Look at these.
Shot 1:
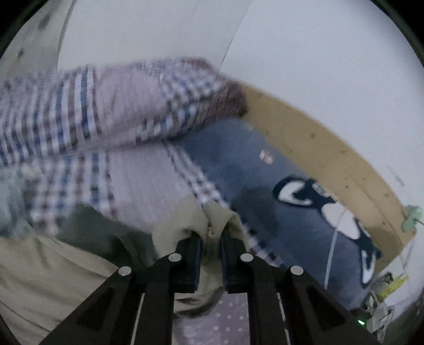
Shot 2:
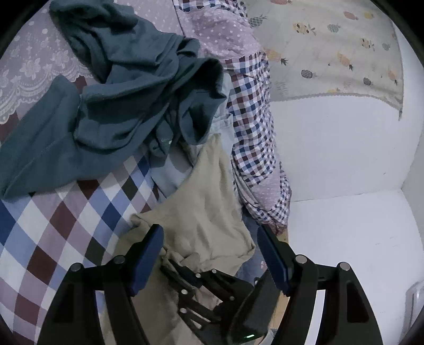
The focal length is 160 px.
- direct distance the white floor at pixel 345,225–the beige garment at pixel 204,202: 168 cm.
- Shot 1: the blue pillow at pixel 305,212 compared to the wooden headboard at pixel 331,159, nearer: The blue pillow.
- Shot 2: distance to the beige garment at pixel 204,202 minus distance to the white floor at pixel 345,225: -89 cm.
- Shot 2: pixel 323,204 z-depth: 143 cm.
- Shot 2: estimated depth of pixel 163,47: 13 cm.
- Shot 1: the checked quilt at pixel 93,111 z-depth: 37 cm.
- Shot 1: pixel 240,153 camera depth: 58 cm.
